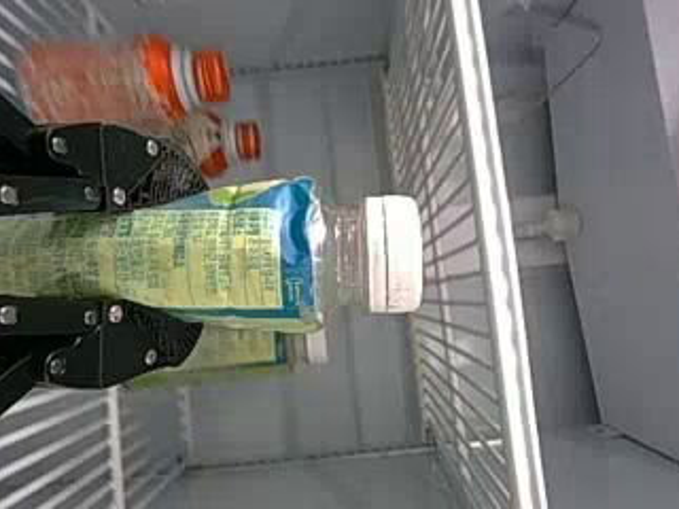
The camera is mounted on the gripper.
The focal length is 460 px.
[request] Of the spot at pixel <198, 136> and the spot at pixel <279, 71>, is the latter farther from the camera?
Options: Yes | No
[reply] Yes
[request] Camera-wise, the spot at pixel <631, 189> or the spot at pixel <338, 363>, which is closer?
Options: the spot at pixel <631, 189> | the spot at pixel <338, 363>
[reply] the spot at pixel <631, 189>
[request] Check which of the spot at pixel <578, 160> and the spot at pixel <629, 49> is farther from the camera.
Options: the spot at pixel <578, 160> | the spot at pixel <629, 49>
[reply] the spot at pixel <578, 160>
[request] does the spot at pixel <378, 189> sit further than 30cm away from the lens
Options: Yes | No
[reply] Yes
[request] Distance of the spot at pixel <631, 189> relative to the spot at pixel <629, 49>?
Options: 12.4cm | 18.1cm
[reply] 12.4cm
